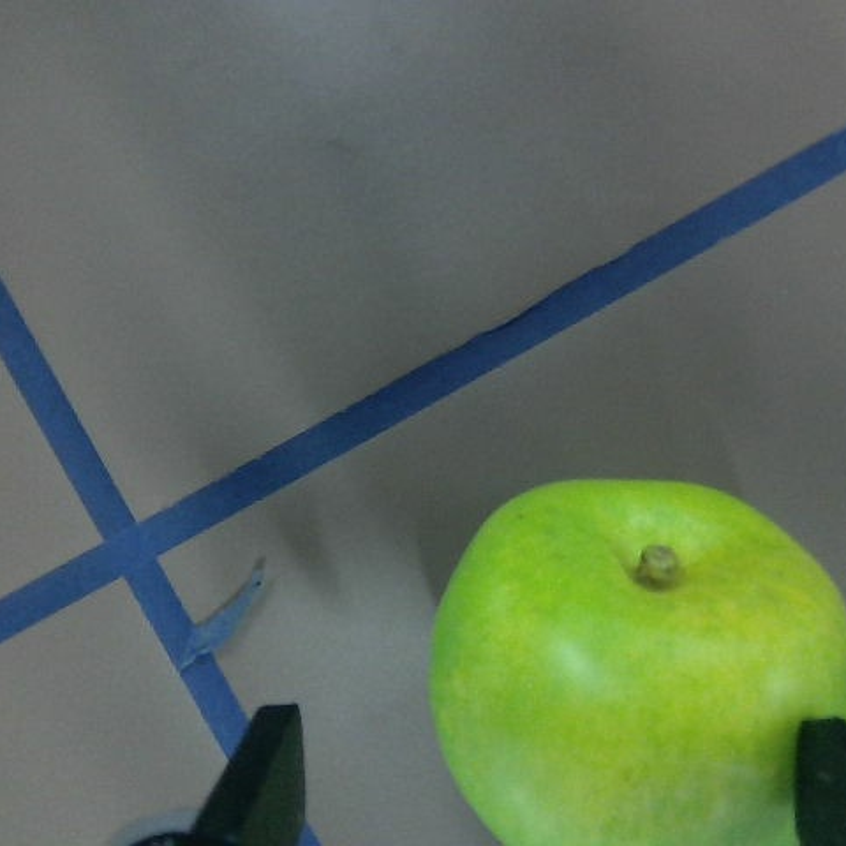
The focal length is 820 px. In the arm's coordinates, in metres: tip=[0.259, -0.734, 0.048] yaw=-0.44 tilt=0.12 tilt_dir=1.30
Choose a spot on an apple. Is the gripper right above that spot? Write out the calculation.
Apple: at (647, 660)
Spot straight below the gripper: (545, 719)
Error right in the image ≈ 0.018 m
Error up in the image ≈ 0.016 m
Image right, in the arm's axes = (cos(yaw), sin(yaw)) = (cos(-0.44), sin(-0.44)) = (0.905, -0.426)
Image up, in the arm's axes = (-sin(yaw), cos(yaw)) = (0.426, 0.905)
Move = error right * image right + error up * image up = 0.018 * (0.905, -0.426) + 0.016 * (0.426, 0.905) = (0.023, 0.007) m
Target = tip + move = (0.259, -0.734) + (0.023, 0.007) = (0.282, -0.727) m
Distance to move = sqrt(0.023^2 + 0.007^2) = 0.024 m
Lined up (within 0.02 m)? 0.024 >= 0.02, so no
